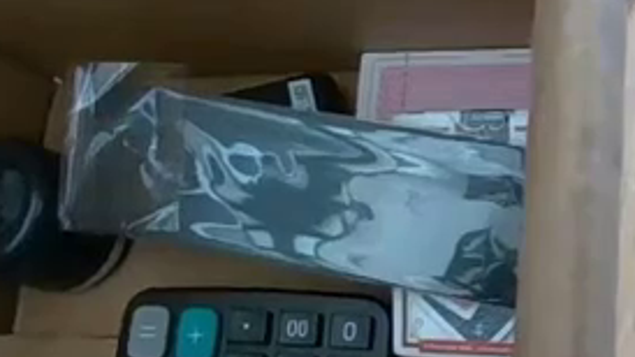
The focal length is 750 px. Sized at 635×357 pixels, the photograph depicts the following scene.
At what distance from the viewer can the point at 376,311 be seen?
0.789 feet

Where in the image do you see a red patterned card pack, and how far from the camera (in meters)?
(450, 86), 0.254 meters

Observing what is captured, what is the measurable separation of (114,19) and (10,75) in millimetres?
59

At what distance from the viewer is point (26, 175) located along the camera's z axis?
0.896 ft

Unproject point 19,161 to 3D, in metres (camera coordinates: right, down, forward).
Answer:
(-0.097, -0.004, 0.275)

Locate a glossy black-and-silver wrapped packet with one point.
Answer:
(318, 193)

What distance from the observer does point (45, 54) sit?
305 millimetres

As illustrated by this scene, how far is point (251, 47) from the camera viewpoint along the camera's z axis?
11.01 inches

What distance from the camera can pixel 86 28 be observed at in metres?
0.28

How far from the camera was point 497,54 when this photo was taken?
0.25 m

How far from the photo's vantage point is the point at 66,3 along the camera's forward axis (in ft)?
0.88

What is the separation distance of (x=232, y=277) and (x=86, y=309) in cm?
5.9

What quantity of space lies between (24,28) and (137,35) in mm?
38

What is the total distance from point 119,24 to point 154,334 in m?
0.10

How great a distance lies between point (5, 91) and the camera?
0.31 metres

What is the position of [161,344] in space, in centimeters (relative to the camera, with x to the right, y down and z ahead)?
(-5.1, 5.6, 26.0)
